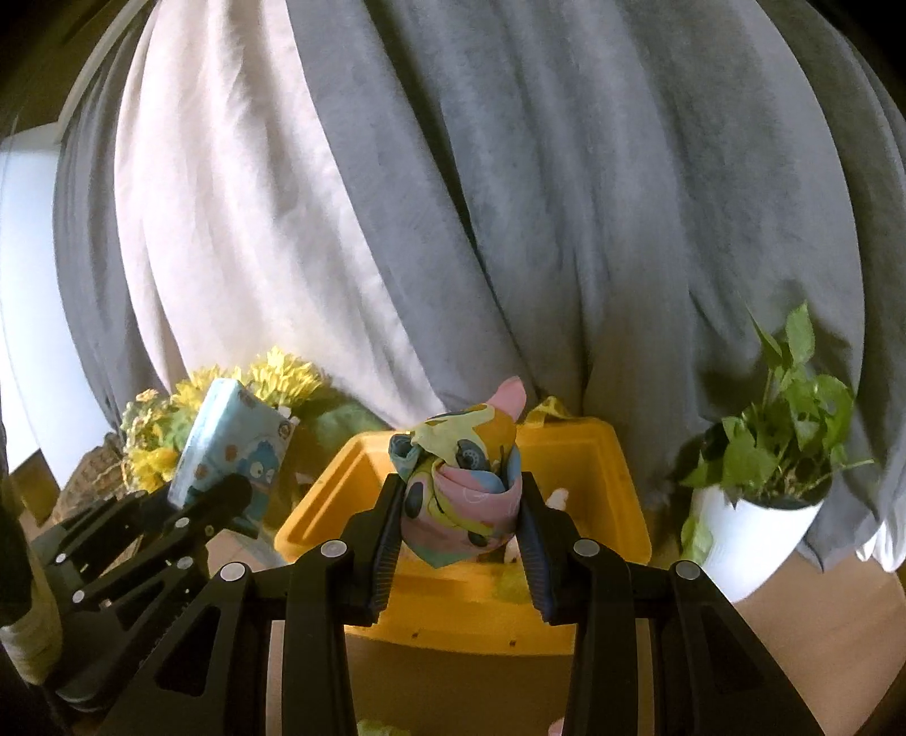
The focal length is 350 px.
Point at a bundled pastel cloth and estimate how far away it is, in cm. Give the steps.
Pixel: (457, 463)
Opposite edges: (455, 412), (478, 555)
Size in pixels = sqrt((478 - 455)^2 + (555 - 412)^2) = 145 px
True size: about 4.8 cm
Depth = focal length * true size / size in pixels = 350 * 4.8 / 145 = 11.6 cm
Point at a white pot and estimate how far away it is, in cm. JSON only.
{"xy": [740, 545], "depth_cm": 18.8}
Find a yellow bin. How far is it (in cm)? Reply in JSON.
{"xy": [467, 594], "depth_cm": 20.6}
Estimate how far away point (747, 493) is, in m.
0.180
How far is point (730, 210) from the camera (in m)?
0.216
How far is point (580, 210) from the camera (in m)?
0.301
